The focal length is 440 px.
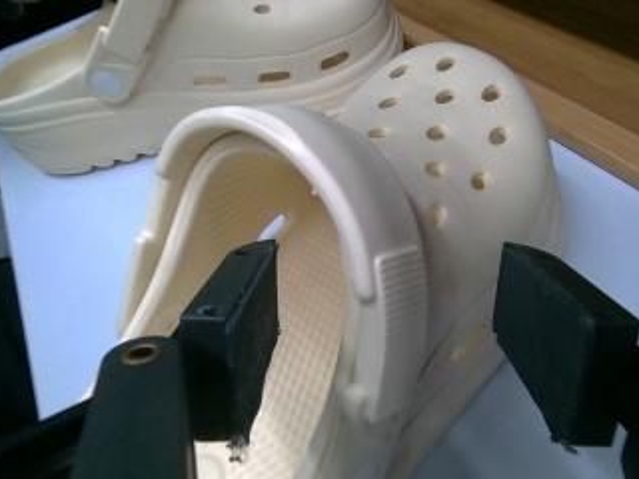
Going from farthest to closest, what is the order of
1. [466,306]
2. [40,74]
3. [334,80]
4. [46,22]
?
[46,22] → [40,74] → [334,80] → [466,306]

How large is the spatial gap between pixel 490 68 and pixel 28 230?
279 millimetres

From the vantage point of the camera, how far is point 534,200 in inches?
5.70

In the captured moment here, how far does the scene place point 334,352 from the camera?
0.180 metres

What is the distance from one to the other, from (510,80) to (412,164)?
0.066 m

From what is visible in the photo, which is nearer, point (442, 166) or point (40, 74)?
point (442, 166)

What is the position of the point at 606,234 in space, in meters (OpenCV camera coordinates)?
(0.127, -0.002, 0.184)

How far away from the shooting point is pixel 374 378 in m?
0.090

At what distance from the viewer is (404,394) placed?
3.51 inches

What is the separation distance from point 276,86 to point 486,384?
197 millimetres

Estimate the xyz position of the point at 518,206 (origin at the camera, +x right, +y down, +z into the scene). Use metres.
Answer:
(0.066, -0.011, 0.141)

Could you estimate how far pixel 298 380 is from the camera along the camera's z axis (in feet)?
0.581

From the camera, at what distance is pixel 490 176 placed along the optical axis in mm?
142

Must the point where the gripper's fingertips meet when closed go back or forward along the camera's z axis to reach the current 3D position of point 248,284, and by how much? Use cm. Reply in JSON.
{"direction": "back", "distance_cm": 3.0}

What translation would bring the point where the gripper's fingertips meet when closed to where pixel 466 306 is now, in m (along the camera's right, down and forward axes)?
(0.024, 0.011, 0.002)

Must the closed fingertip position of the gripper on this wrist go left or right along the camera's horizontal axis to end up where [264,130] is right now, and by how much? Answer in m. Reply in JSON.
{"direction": "left", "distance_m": 0.028}

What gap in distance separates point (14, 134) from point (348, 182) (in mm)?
280

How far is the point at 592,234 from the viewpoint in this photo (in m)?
0.186

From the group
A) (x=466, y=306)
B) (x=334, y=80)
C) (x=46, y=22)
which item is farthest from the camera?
(x=46, y=22)

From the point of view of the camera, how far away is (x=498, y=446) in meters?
0.148

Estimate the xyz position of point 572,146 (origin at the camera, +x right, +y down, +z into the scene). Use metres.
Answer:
(0.129, -0.047, 0.213)

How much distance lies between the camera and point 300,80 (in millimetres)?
256

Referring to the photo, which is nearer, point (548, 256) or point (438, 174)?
point (548, 256)

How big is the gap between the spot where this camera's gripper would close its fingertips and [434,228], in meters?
0.022

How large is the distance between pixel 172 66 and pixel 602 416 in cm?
25.4

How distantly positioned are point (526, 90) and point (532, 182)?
4.3 centimetres

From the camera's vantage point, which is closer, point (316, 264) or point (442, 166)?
point (442, 166)
